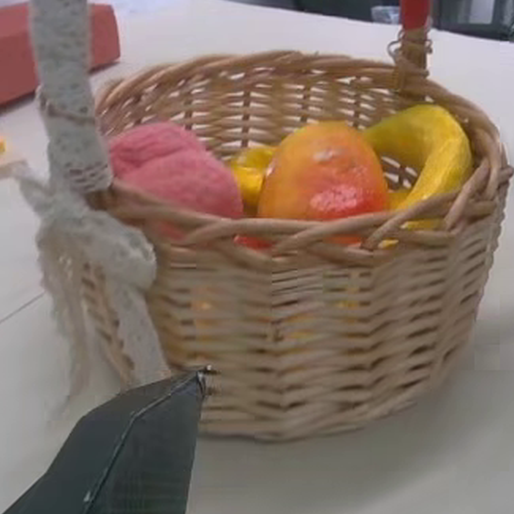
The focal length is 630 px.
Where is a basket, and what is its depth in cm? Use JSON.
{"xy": [321, 336], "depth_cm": 21.9}
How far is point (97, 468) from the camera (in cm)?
6.6
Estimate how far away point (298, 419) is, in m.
0.240
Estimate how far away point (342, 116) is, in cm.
35.4
